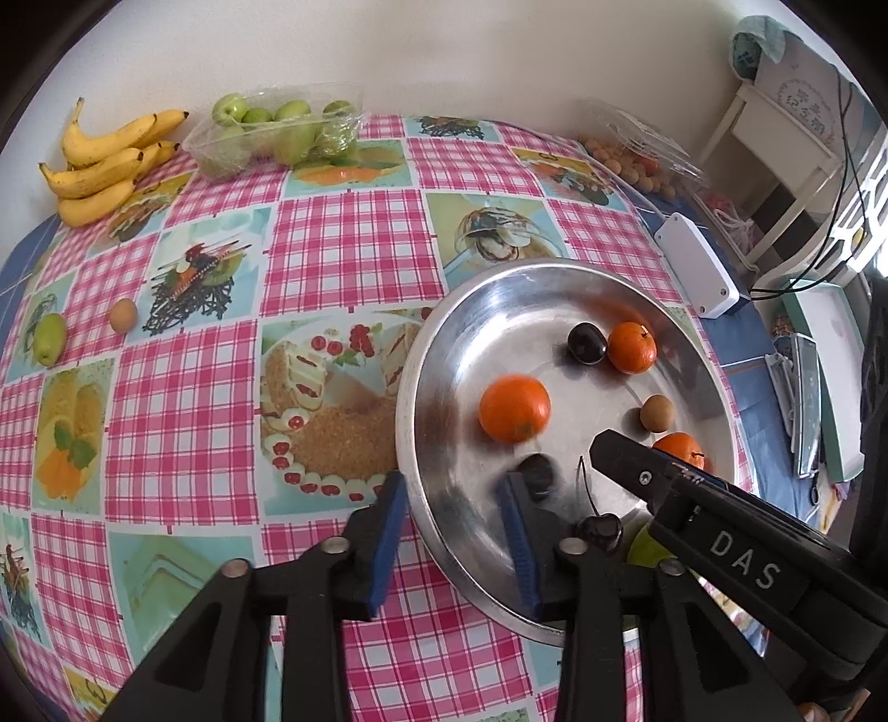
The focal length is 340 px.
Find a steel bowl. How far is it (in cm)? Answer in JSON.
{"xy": [510, 319], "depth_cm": 20.8}
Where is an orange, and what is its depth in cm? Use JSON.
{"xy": [516, 407], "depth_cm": 15.8}
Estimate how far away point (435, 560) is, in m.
0.126
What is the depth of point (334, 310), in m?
0.197
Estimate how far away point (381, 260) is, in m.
0.219
